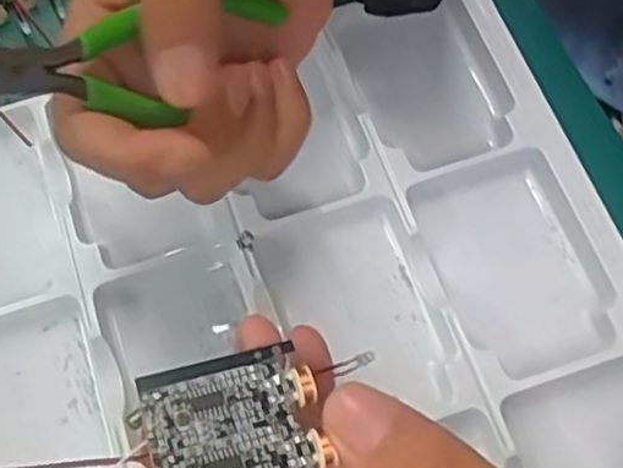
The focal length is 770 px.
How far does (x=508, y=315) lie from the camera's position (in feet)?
1.070

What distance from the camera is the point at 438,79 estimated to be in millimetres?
358

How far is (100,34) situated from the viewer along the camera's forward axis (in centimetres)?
22.4

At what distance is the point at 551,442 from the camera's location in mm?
316

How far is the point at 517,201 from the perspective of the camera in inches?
13.23

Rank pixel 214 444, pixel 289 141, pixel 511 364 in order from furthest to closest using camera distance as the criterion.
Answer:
pixel 511 364, pixel 289 141, pixel 214 444

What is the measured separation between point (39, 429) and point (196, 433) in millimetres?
134

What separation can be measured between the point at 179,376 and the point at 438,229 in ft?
0.551

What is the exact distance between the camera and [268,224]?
316 millimetres

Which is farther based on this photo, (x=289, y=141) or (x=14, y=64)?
(x=289, y=141)

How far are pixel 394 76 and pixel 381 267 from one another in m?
0.093

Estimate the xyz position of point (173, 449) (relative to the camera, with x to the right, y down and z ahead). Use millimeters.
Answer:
(-34, 52, 188)

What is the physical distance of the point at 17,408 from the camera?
29.7 cm

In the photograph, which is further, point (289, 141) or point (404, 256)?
point (404, 256)

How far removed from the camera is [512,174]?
33.7cm

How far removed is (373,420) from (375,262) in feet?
0.463

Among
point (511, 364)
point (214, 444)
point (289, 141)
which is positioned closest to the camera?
point (214, 444)

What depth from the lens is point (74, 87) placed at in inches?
8.65

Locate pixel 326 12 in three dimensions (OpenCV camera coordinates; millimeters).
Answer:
(5, -85, 291)

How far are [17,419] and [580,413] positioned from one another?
21.9 cm

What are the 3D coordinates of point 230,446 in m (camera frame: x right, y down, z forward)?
(-0.020, 0.051, 0.191)

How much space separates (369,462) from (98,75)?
13.4 centimetres
